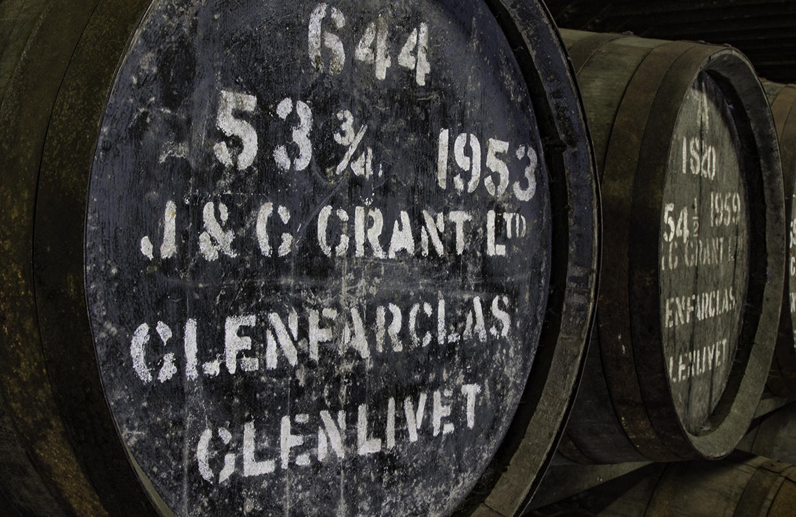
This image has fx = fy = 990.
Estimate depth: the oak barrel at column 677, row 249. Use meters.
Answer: 1.821m
